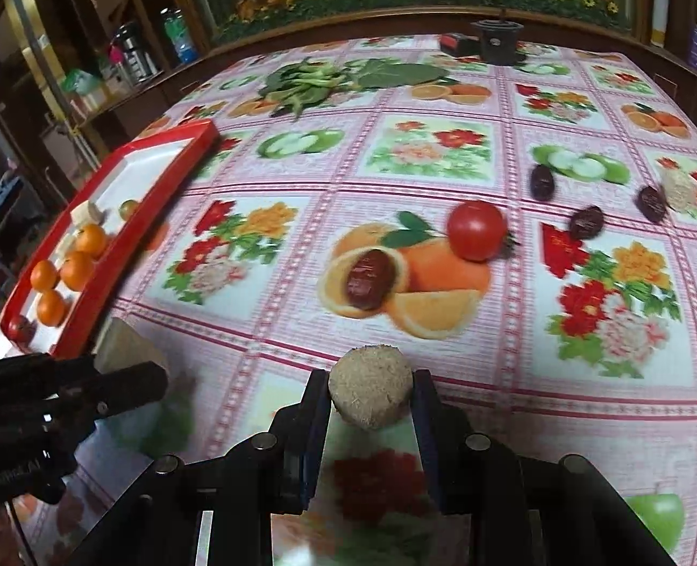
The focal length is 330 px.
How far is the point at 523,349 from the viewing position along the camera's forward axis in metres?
0.132

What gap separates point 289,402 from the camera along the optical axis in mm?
142

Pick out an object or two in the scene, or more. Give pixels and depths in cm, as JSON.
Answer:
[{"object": "tomato", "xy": [476, 230], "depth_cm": 14.7}, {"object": "red date", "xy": [367, 279], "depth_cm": 15.3}]

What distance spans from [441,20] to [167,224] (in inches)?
44.67

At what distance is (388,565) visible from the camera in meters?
0.091

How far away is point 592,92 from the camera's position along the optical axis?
0.260 meters

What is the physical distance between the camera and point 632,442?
3.53 inches

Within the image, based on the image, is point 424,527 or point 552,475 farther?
point 424,527

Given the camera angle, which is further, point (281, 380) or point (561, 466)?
point (281, 380)

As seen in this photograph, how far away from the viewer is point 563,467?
0.059 m

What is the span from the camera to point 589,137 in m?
0.212

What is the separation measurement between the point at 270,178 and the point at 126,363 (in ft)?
0.582

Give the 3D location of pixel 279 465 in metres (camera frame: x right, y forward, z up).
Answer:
(-0.018, 0.072, -0.045)

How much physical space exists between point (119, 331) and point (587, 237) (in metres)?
0.251

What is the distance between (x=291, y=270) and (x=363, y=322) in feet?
0.184

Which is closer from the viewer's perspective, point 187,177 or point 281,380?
point 281,380

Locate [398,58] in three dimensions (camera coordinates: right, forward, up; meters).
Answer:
(0.069, 0.399, 0.330)

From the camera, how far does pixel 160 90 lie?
1122mm
